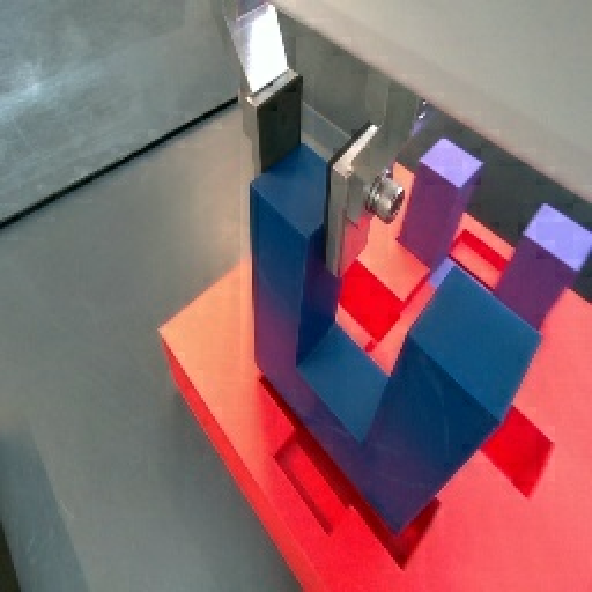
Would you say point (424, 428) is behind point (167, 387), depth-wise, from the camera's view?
No.
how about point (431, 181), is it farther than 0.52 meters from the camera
No.
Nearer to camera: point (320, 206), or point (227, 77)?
point (320, 206)
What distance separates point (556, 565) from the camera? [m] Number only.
0.169
